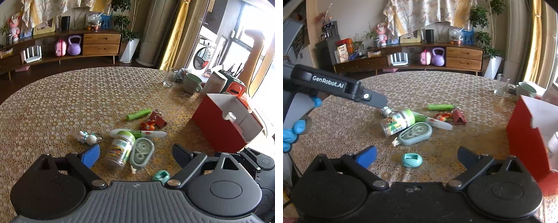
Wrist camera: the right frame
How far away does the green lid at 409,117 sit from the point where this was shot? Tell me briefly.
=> Approximately 0.30 meters.
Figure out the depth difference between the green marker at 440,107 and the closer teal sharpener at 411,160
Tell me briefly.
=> Estimated 0.14 meters.
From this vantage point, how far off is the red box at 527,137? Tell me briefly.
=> Looks like 0.17 meters.
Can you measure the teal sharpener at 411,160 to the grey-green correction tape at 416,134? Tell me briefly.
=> approx 0.07 meters
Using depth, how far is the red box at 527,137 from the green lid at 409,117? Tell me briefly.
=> Roughly 0.26 meters.
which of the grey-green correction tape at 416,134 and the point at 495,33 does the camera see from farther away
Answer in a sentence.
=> The point at 495,33 lies farther out.
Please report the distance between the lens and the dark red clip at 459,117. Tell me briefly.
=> Maybe 0.30 meters.
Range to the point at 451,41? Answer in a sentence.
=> It's about 1.50 meters away.
